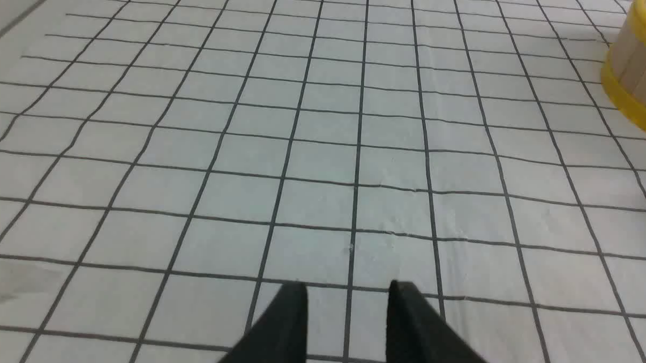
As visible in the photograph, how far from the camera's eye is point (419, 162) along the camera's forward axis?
36.0 centimetres

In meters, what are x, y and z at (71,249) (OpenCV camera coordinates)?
(-0.148, 0.040, 0.288)

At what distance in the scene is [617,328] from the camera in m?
0.26

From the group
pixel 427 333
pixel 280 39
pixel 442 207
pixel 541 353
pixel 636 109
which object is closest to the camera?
pixel 427 333

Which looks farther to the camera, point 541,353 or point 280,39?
point 280,39

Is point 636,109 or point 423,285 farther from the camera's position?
point 636,109

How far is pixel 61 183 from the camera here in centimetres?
33.1

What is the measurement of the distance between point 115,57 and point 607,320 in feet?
1.46

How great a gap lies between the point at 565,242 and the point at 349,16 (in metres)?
0.35

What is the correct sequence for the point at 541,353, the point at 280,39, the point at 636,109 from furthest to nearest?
1. the point at 280,39
2. the point at 636,109
3. the point at 541,353

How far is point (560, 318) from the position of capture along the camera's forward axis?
0.26m

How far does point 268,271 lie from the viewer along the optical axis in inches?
11.06

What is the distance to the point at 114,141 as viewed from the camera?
14.44 inches

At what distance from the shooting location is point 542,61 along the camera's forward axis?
1.589 ft

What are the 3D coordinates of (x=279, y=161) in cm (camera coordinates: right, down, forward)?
(-3.2, -1.5, 35.6)

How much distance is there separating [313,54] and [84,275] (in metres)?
0.30

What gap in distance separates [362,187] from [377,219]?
0.103 ft

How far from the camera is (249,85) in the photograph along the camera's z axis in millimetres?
429

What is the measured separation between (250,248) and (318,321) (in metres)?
0.07

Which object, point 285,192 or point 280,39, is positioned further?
point 280,39

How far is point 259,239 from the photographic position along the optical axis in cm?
29.9

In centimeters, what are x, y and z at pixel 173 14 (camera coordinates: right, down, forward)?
(-16.1, -18.0, 53.0)

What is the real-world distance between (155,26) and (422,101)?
29.0 centimetres
